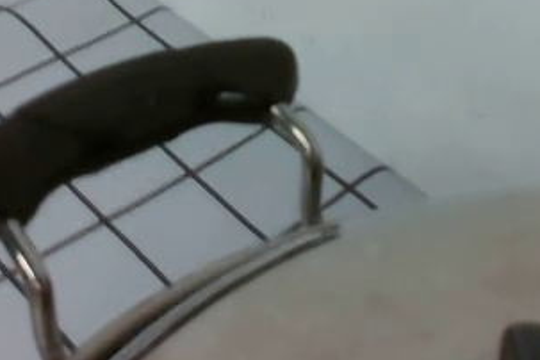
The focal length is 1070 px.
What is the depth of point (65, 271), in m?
0.386
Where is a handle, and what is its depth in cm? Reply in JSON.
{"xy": [95, 122], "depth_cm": 20.7}
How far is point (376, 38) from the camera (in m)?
0.401
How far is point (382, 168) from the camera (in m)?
0.422
